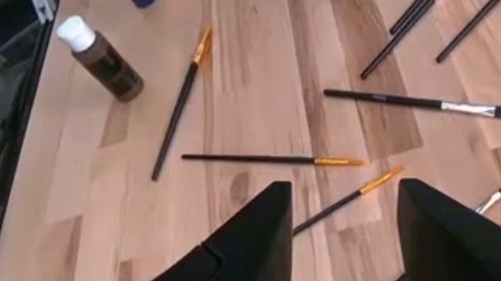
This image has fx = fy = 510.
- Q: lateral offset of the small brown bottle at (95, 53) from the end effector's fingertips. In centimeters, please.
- 20.5 cm to the left
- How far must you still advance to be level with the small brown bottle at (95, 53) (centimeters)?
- 36.0 cm
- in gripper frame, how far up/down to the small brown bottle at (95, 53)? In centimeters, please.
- 5.9 cm down
